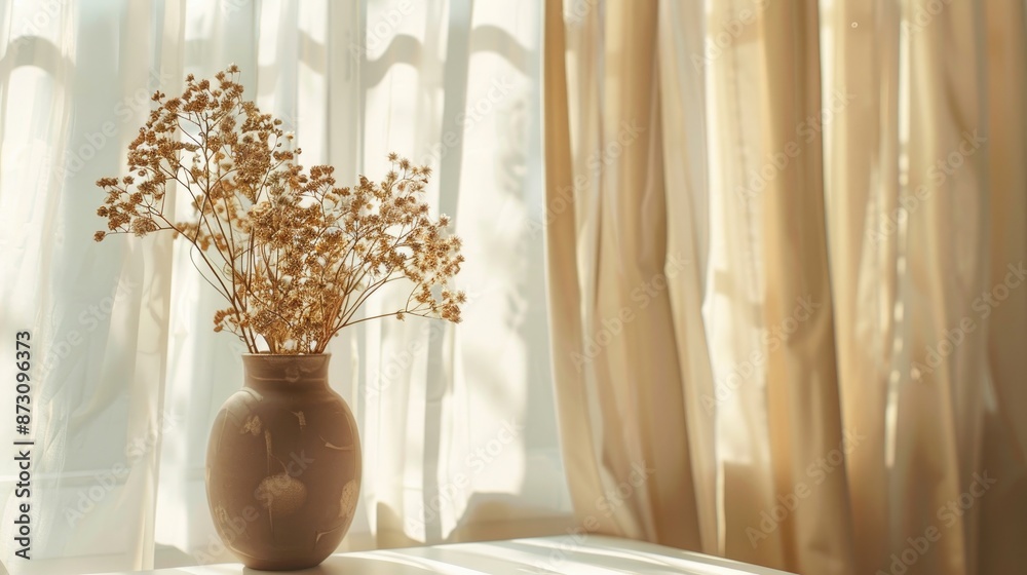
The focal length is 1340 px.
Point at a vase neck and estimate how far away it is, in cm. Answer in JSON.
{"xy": [286, 371], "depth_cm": 132.5}
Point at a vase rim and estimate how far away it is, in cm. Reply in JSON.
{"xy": [287, 354], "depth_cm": 133.1}
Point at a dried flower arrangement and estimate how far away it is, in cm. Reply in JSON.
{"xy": [280, 222], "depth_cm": 130.6}
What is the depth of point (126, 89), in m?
1.434
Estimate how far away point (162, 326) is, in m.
1.424
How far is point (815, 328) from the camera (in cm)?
157.7
